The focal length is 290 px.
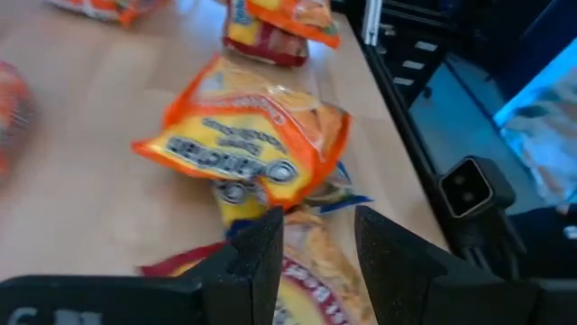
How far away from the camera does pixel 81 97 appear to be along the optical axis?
262mm

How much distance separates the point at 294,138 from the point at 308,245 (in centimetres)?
7.2

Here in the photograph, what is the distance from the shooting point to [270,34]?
0.343 meters

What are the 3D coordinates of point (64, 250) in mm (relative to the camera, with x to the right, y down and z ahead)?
(-141, 53, 179)

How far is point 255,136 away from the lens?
196 mm

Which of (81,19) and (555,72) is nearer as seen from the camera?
(81,19)

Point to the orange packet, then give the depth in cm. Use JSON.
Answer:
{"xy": [243, 143], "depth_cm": 19.5}

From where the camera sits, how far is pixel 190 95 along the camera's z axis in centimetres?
22.7

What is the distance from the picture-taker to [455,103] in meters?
2.165

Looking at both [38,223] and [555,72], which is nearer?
[38,223]

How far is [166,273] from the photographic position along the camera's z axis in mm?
153

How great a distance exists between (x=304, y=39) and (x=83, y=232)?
30.0 cm

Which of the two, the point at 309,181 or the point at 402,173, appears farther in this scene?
the point at 402,173

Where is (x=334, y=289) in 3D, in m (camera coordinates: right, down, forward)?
(0.024, 0.069, 0.161)

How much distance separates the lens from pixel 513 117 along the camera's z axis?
2059mm

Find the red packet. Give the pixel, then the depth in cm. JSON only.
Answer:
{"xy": [306, 280], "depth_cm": 15.8}

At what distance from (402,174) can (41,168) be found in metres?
0.310

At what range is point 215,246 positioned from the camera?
17.5cm
